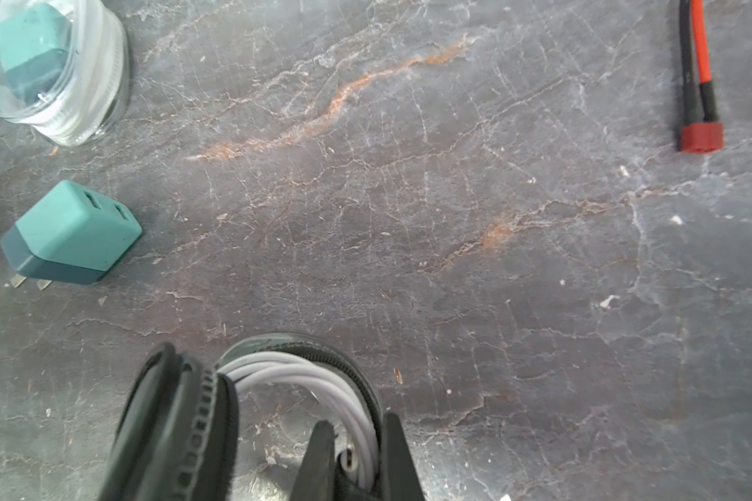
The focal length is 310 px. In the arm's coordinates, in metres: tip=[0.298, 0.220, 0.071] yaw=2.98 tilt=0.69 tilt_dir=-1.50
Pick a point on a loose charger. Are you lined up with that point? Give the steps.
Loose charger: at (71, 234)
Spot straight below the gripper: (350, 445)
Offset right in the image ~ -0.149 m
Offset up in the image ~ 0.077 m
Image right, in the arm's axes = (cos(yaw), sin(yaw)) = (cos(2.98), sin(2.98)) = (-0.987, 0.161)
Image up, in the arm's axes = (-sin(yaw), cos(yaw)) = (-0.161, -0.987)
Move = offset right * image right + offset up * image up = -0.149 * (-0.987, 0.161) + 0.077 * (-0.161, -0.987) = (0.135, -0.100) m
Goal = tip + move = (0.298, 0.220) + (0.135, -0.100) = (0.433, 0.120) m
Distance to move = sqrt(0.135**2 + (-0.100)**2) = 0.168 m
Lined up (within 0.02 m)? 0.168 >= 0.02, so no
